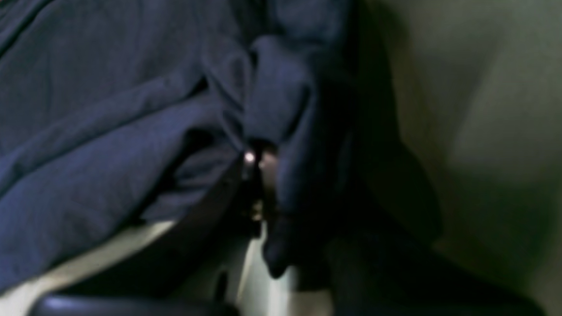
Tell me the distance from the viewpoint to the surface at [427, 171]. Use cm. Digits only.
10.3

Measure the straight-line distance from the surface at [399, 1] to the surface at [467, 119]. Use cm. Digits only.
6.0

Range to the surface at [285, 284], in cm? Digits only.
11.5

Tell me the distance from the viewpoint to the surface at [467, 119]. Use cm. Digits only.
10.0

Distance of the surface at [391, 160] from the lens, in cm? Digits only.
10.9

